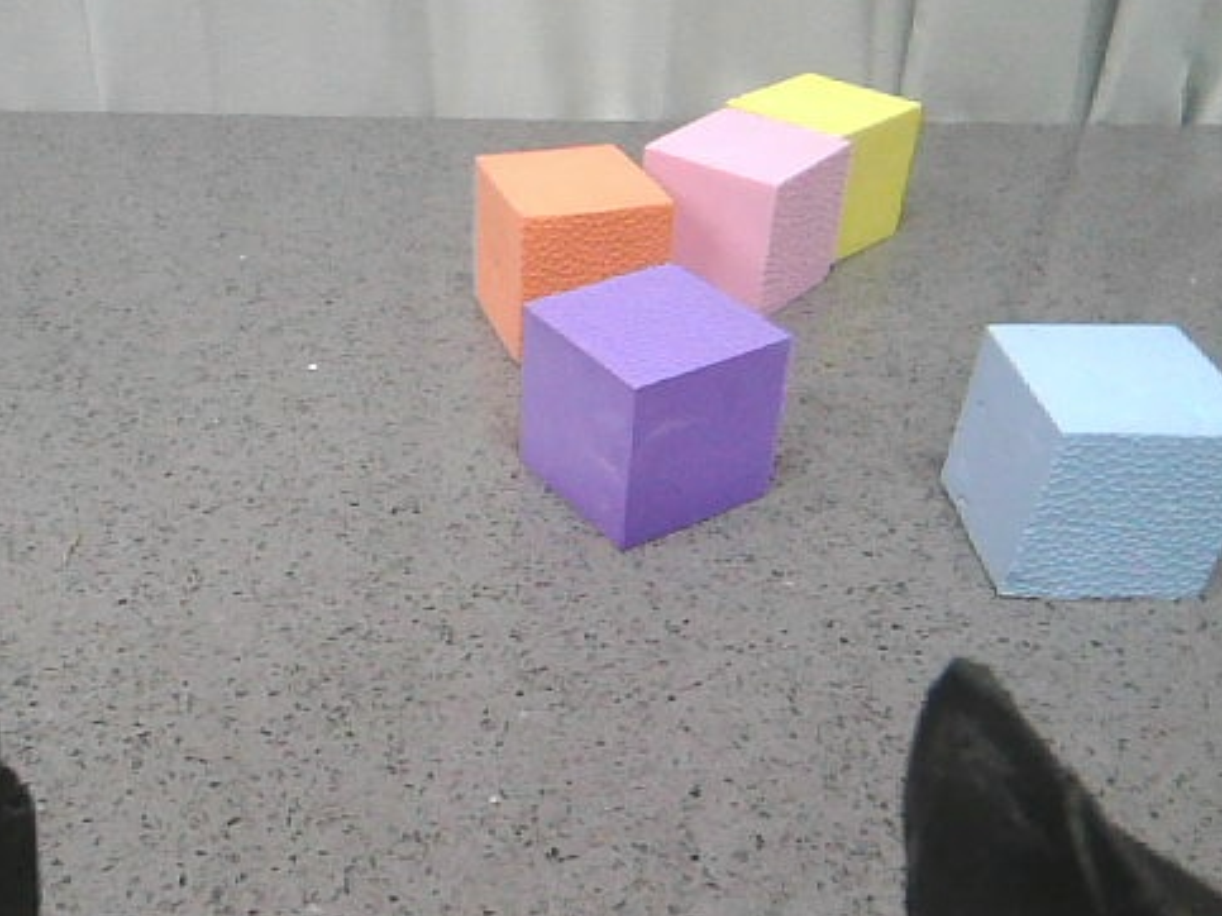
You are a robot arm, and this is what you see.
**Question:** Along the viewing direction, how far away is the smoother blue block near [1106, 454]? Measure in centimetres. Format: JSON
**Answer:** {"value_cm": 33.9}

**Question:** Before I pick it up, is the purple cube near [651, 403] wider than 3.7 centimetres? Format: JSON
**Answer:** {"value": true}

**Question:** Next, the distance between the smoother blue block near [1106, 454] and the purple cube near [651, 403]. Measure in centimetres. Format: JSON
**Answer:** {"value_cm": 12.3}

